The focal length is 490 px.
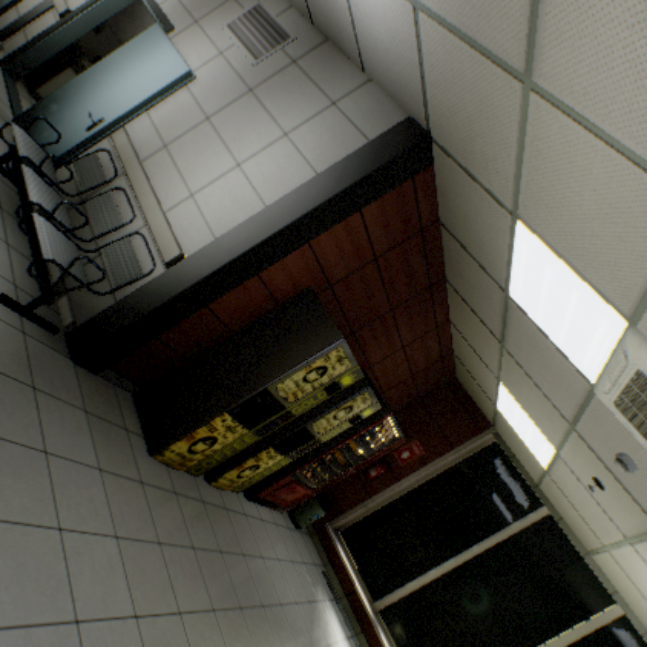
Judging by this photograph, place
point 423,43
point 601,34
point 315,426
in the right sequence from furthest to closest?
point 315,426 → point 423,43 → point 601,34

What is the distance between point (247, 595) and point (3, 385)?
2.82 m

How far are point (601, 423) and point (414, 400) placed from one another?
4.29 metres

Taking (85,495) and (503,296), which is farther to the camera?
(503,296)

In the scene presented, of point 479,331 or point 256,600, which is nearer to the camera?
point 256,600

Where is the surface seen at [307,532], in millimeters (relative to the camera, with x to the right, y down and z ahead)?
(-268, 3265, 7443)

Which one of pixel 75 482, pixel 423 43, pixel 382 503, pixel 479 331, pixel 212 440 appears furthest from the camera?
pixel 382 503

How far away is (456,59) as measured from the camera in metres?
2.95

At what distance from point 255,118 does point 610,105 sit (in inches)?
126

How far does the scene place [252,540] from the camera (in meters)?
5.15

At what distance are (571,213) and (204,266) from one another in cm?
253

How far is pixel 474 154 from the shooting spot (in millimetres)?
3374

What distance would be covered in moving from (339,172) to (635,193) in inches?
85.6

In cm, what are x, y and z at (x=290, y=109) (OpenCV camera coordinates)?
(-31, -190, 449)

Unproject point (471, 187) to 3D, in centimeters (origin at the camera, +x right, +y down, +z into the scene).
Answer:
(106, -98, 370)

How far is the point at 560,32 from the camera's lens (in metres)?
2.14

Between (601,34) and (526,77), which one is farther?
(526,77)

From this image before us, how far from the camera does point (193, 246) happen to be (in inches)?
159

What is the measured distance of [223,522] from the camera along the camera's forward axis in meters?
4.71

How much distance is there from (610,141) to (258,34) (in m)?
4.11

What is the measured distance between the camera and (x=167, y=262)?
13.0 feet

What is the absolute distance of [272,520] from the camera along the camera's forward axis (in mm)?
6176

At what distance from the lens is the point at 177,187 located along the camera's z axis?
444 cm
